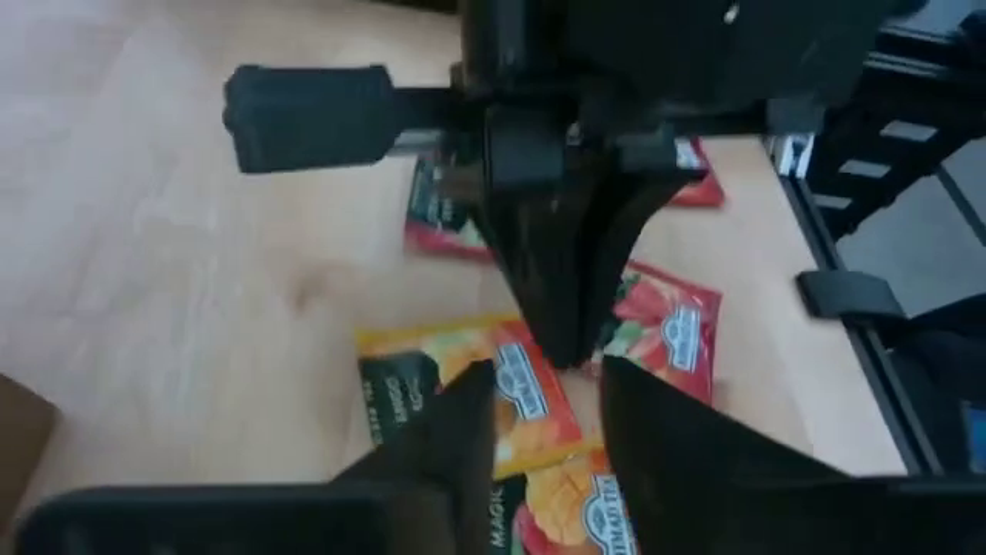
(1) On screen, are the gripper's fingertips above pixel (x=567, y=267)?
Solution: no
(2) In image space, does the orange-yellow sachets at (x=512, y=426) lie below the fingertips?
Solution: yes
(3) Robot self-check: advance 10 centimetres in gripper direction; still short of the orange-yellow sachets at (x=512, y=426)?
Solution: no
